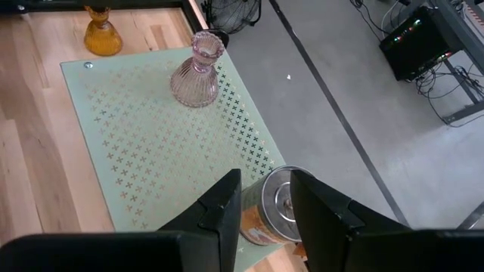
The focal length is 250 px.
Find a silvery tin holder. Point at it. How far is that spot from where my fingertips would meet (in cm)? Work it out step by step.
Where the fingertips would meet: at (270, 178), depth ~ 10.9 cm
Silvery tin holder: at (274, 208), depth ~ 23.5 cm
Forward = object depth - fingertip depth = 23.5 - 10.9 = 12.6 cm
Right of the fingertips ~ 1.6 cm
Down from the fingertips ~ 5.1 cm
Straight-line distance = sqrt(forward**2 + right**2 + down**2) = sqrt(12.6**2 + 1.6**2 + 5.1**2) = 13.7 cm
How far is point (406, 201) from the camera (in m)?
1.799
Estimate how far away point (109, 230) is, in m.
0.375
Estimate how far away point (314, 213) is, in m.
0.078
